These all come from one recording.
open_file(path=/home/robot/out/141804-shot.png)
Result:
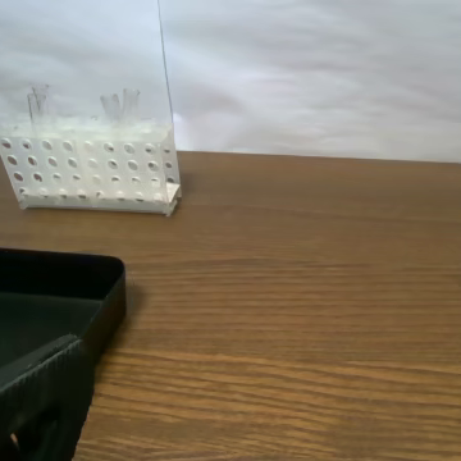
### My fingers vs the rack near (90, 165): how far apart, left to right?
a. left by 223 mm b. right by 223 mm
a

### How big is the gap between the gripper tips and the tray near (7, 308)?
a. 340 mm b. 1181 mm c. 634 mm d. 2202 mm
a

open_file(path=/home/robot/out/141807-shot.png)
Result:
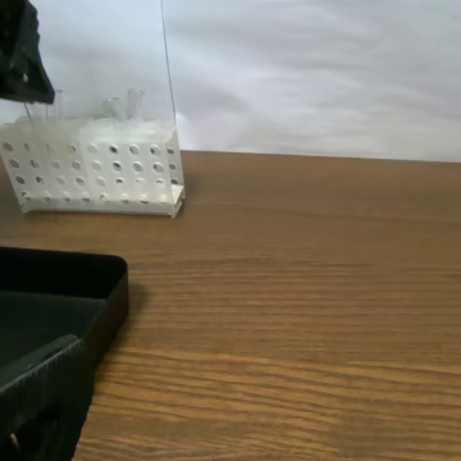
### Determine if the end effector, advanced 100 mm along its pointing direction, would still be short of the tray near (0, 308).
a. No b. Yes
b

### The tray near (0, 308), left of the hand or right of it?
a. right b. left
b

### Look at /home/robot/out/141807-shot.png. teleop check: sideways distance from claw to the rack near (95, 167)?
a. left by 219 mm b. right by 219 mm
a

